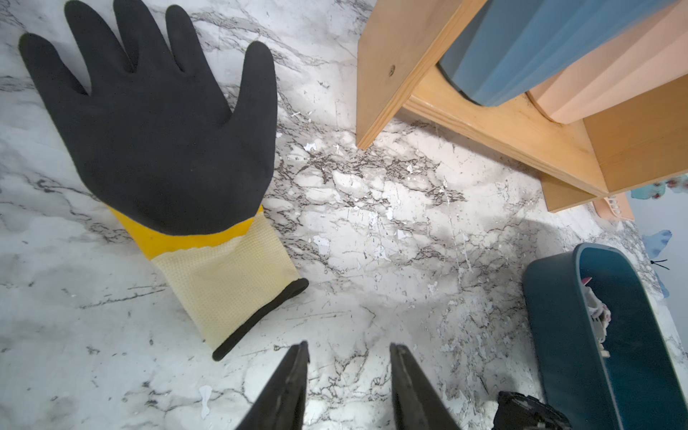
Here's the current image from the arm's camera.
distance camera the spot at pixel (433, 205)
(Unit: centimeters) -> Around 28.1 cm
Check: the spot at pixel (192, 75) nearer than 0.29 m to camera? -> Yes
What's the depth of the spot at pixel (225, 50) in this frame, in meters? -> Around 0.221 m
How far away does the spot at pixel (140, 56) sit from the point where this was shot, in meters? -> Around 0.168 m
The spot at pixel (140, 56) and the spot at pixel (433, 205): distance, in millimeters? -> Around 284 mm
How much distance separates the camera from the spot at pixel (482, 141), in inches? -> Around 9.5 in
